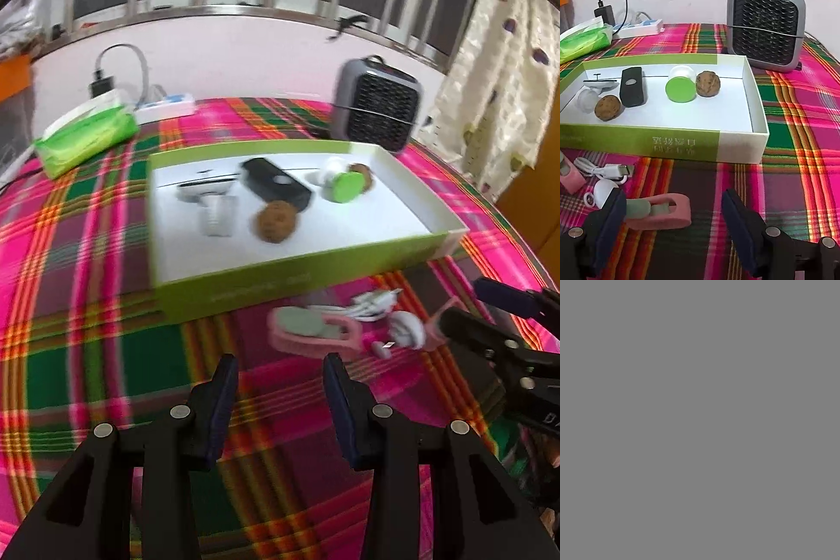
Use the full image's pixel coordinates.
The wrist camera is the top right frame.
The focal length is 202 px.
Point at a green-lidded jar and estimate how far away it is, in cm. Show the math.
Location: (680, 88)
Edge pixels: (665, 84), (695, 84)
Apparent size = 695 − 665 = 30 px
True size ≈ 3.1 cm
Depth = focal length × true size ÷ apparent size = 202 × 3.1 ÷ 30 = 20.9 cm
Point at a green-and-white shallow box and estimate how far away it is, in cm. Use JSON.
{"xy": [707, 144], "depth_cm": 15.0}
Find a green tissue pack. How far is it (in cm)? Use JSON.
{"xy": [582, 42], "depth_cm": 37.8}
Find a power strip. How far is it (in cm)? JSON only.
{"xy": [641, 27], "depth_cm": 43.1}
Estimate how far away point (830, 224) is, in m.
0.11
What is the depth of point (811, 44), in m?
0.38
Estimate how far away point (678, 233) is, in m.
0.13
